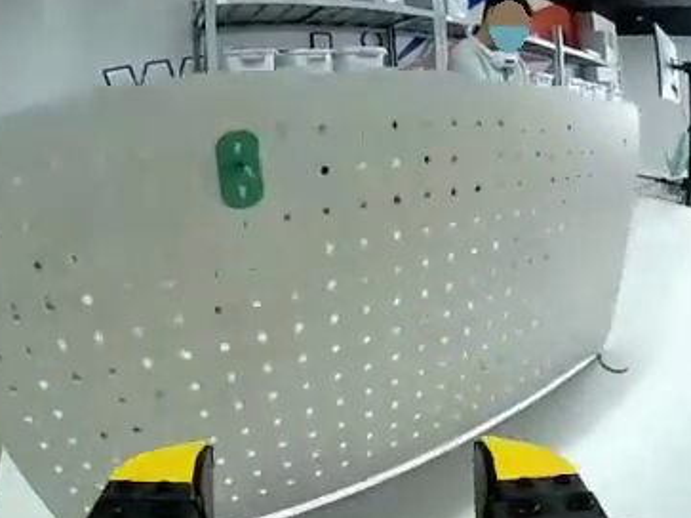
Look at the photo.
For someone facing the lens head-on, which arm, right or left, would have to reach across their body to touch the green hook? Left
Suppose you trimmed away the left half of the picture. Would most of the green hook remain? No
